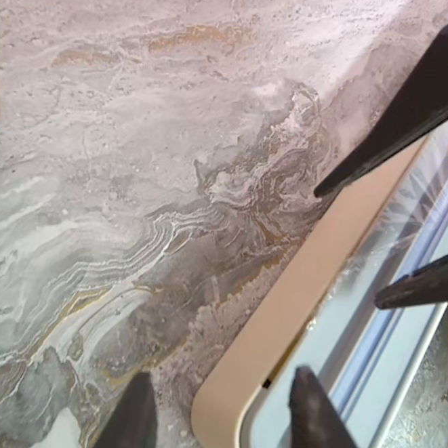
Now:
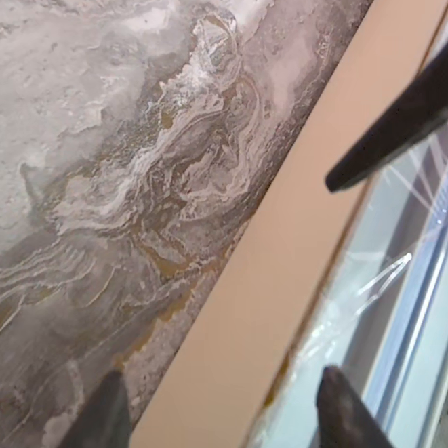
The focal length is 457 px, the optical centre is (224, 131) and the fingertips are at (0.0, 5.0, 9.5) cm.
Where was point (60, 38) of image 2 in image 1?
[218, 93]
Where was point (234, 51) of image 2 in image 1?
[316, 114]
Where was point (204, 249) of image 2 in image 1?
[292, 230]
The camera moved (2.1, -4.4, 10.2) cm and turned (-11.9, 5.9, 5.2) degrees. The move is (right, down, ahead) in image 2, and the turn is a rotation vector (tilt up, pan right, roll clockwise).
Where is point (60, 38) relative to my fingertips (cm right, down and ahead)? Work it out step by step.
In image 1: (218, 93)
Lens distortion: small
Corrected for the turn = (218, 93) rotated by (11.9, -5.9, -5.2) degrees = (161, -3)
Parallax in x = 161 - 60 = 101 px
Pixels from centre = 161 - 224 = -63 px
Depth = (focal length · move right - pixels from centre · move ahead) / parallax = (457 · 2.1 - (-63) · 10.2) / 101 = (959.7 - (-642.6)) / 101 = 1602.3 / 101 = 15.9 cm
Right of the camera ≈ -5.7 cm
Down from the camera ≈ -3.0 cm
Offset = (right, down, depth) - fingertips = (-5.7, -3.0, 15.9) - (0.0, 5.0, 9.5) = (-5.7, -8.0, 6.4) cm
Between the fingers? no
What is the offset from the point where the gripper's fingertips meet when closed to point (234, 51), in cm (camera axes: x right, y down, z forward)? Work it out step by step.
In image 1: (316, 114)
Lens distortion: small
Corrected for the turn = (316, 114) rotated by (11.9, -5.9, -5.2) degrees = (264, 11)
Parallax in y = 11 - 51 = -40 px
Pixels from centre = 11 - 131 = -120 px
Depth = (focal length · move down - pixels from centre · move ahead) / parallax = (457 · (-4.4) - (-120) · 10.2) / (-40) = (-2010.8 - (-1224)) / (-40) = -786.8 / (-40) = 19.7 cm
Right of the camera ≈ 0.4 cm
Down from the camera ≈ -3.2 cm
Offset = (right, down, depth) - fingertips = (0.4, -3.2, 19.7) - (0.0, 5.0, 9.5) = (0.4, -8.2, 10.2) cm
Between the fingers? no
